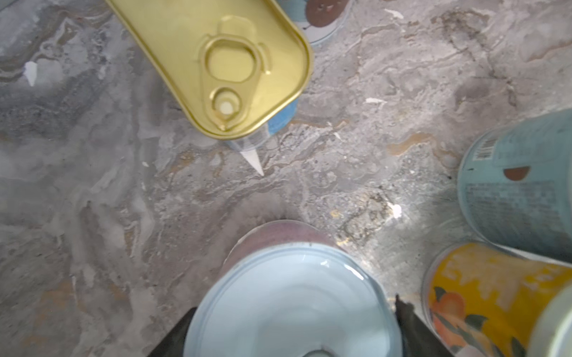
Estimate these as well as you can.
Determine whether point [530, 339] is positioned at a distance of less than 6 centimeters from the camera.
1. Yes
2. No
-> 2
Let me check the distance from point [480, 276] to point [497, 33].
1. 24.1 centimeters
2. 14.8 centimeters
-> 2
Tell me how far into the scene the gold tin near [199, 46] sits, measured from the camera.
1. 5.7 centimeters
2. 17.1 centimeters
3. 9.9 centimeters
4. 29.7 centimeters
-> 3
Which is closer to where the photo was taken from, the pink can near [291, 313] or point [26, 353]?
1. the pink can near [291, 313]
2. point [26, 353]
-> 1
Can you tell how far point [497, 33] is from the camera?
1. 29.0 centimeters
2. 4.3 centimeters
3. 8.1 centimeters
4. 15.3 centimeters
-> 4
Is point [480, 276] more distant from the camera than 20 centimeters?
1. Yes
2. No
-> 2
